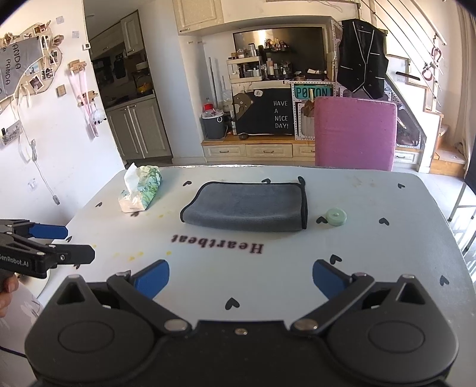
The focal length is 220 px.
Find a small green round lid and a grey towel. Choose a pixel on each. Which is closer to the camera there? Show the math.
Small green round lid: at (336, 216), depth ~ 47.0 cm
Grey towel: at (225, 206), depth ~ 56.0 cm
Comparison: 47.0 < 56.0
Closer: small green round lid
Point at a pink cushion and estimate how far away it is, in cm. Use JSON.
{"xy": [356, 132], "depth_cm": 160.6}
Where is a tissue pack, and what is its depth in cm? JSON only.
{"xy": [142, 180], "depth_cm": 63.6}
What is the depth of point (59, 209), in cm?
89.3
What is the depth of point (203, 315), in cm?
34.4
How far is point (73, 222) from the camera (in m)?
0.620
